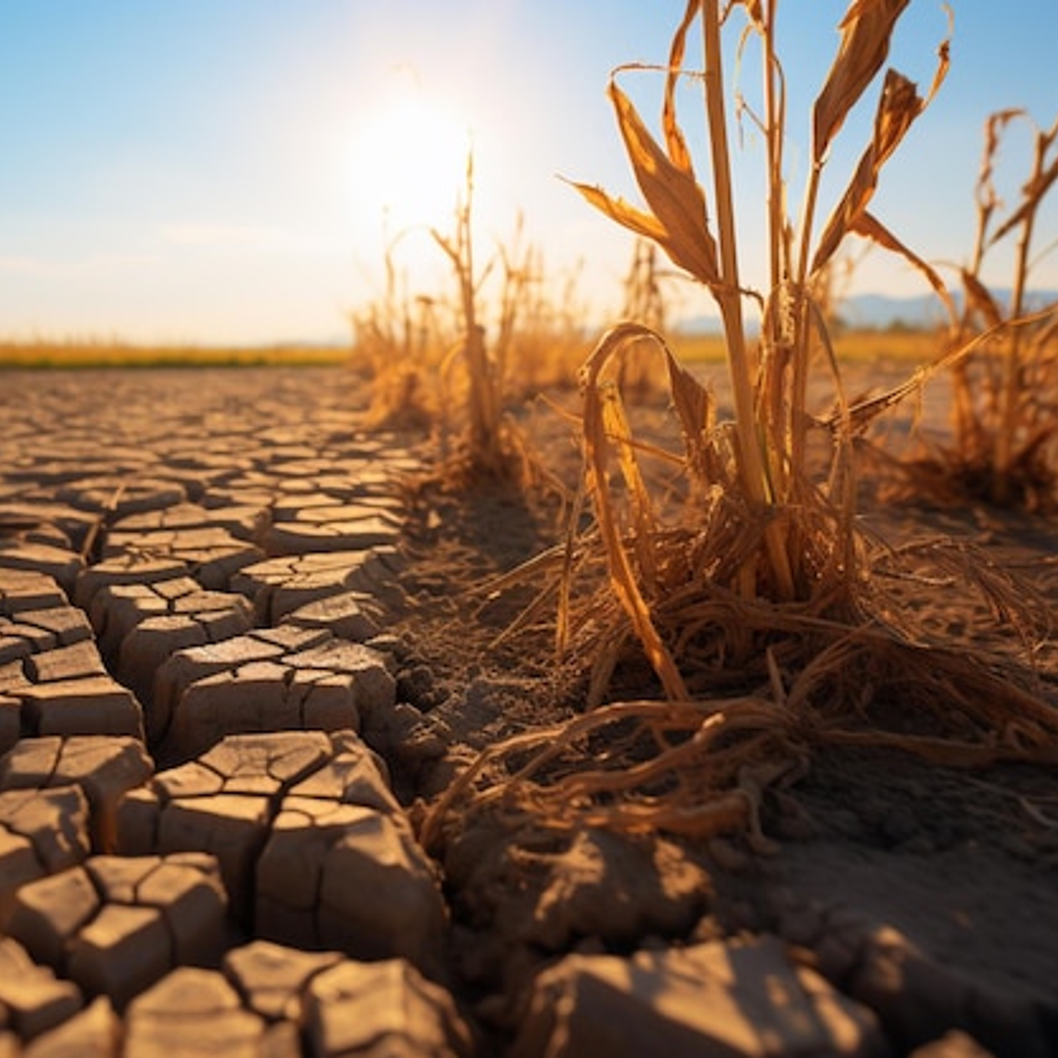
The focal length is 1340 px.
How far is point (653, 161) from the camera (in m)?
0.727
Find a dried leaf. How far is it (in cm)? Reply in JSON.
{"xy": [668, 196], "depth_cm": 72.7}
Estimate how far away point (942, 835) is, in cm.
62.8
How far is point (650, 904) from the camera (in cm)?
58.1
